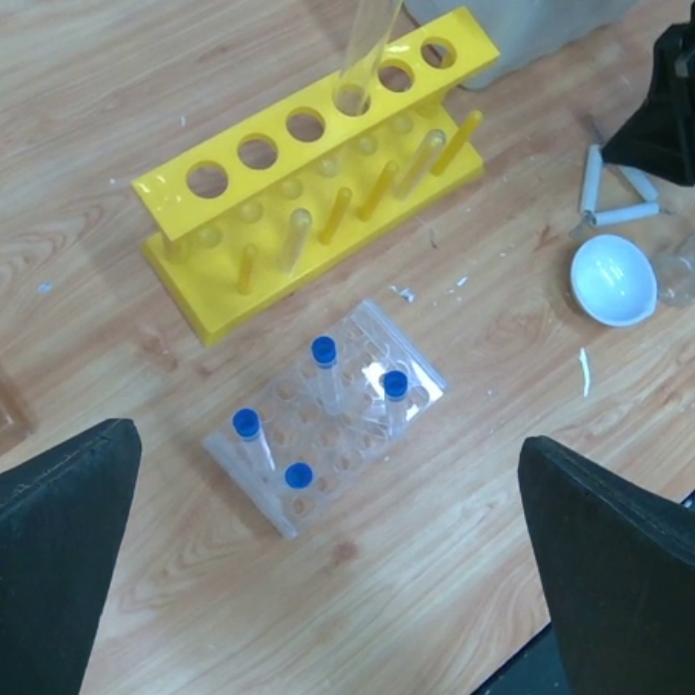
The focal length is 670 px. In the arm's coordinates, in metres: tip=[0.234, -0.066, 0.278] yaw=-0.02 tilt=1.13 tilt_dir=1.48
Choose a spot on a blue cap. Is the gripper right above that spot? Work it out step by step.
Blue cap: pixel (295, 474)
Where the gripper would land: (266, 495)
Error right in the image ≈ 0.011 m
Error up in the image ≈ 0.008 m
Image right, in the arm's axes = (cos(yaw), sin(yaw)) = (cos(-0.02), sin(-0.02)) = (1.000, -0.020)
Image up, in the arm's axes = (-sin(yaw), cos(yaw)) = (0.020, 1.000)
Move = error right * image right + error up * image up = 0.011 * (1.000, -0.020) + 0.008 * (0.020, 1.000) = (0.011, 0.008) m
New position = tip + move = (0.234, -0.066) + (0.011, 0.008) = (0.245, -0.058) m
Length of the move = sqrt(0.011^2 + 0.008^2) = 0.014 m
Lined up (within 0.02 m)? 0.014 < 0.02, so yes
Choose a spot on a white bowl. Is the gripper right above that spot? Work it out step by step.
White bowl: pixel (612, 276)
Where the gripper would land: (266, 495)
Error right in the image ≈ 0.234 m
Error up in the image ≈ 0.155 m
Image right, in the arm's axes = (cos(yaw), sin(yaw)) = (cos(-0.02), sin(-0.02)) = (1.000, -0.020)
Image up, in the arm's axes = (-sin(yaw), cos(yaw)) = (0.020, 1.000)
Move = error right * image right + error up * image up = 0.234 * (1.000, -0.020) + 0.155 * (0.020, 1.000) = (0.237, 0.150) m
New position = tip + move = (0.234, -0.066) + (0.237, 0.150) = (0.471, 0.084) m
Length of the move = sqrt(0.237^2 + 0.150^2) = 0.280 m
Lined up (within 0.02 m)? 0.280 >= 0.02, so no
